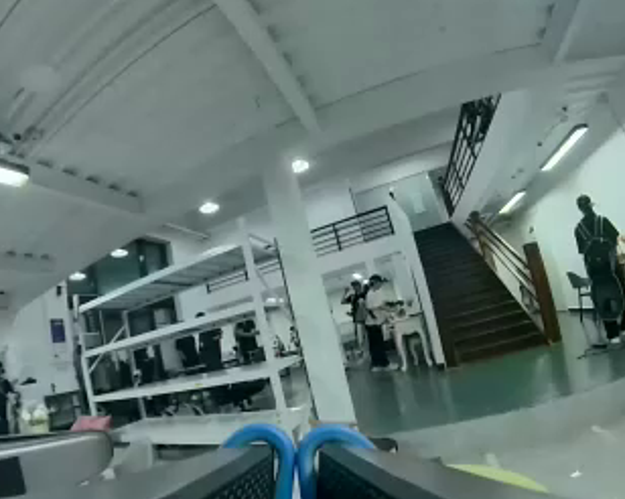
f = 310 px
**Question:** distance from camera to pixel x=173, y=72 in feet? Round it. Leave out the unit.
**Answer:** 5

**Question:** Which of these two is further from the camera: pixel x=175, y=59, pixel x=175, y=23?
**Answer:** pixel x=175, y=59

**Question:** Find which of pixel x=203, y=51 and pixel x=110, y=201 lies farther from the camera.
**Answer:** pixel x=110, y=201

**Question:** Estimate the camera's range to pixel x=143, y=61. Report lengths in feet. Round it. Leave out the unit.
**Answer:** 5

